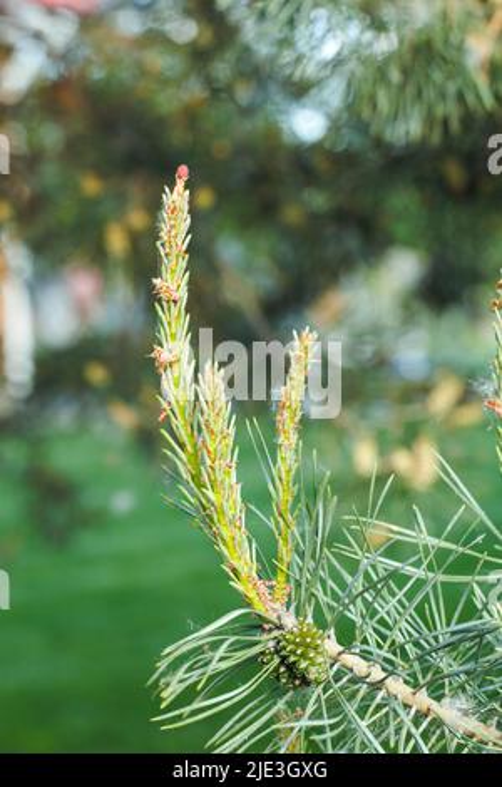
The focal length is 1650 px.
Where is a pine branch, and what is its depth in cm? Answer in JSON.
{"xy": [199, 407], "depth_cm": 61.7}
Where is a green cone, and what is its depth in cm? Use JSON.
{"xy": [298, 655], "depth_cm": 62.4}
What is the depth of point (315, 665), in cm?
62.5
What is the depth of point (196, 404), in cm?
61.2
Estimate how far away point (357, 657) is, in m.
0.649
